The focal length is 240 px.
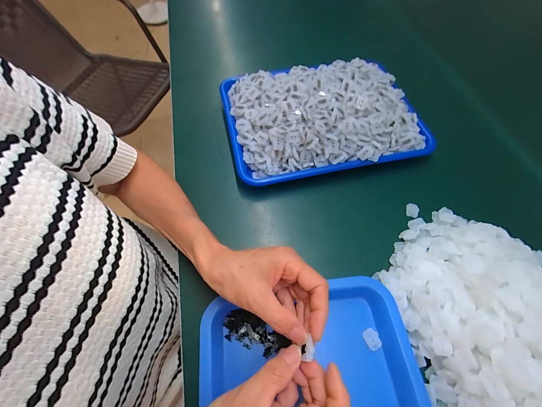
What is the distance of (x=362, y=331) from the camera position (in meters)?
0.288

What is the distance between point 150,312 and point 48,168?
0.162 metres

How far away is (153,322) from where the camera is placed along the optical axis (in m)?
0.254

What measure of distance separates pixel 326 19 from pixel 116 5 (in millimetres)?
1778

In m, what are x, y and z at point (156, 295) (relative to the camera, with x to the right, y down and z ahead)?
(-0.127, 0.102, 0.265)

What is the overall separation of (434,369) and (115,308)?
13.06 inches

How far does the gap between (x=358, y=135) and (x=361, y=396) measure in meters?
0.336

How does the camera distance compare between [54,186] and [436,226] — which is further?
[436,226]

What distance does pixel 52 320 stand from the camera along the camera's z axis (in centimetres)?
16.6

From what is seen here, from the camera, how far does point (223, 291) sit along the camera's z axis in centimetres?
21.6

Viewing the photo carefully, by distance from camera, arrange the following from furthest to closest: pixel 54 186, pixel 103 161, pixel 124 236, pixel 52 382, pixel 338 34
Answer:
1. pixel 338 34
2. pixel 103 161
3. pixel 124 236
4. pixel 54 186
5. pixel 52 382

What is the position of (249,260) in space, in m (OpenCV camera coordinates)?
(-0.020, 0.053, 0.222)

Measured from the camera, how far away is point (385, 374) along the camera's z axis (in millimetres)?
267

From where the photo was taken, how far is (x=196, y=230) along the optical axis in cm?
26.0

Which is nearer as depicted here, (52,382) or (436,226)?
(52,382)

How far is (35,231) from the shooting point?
163mm

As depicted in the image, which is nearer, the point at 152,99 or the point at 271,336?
the point at 271,336

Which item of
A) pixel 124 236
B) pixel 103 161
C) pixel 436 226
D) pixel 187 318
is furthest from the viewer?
pixel 436 226

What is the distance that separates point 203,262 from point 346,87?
1.130ft

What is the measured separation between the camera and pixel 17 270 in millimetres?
153

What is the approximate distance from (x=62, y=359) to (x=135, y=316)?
0.195 feet

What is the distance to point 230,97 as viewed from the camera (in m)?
0.441

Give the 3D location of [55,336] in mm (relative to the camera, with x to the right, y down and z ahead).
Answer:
(-152, 94, 166)
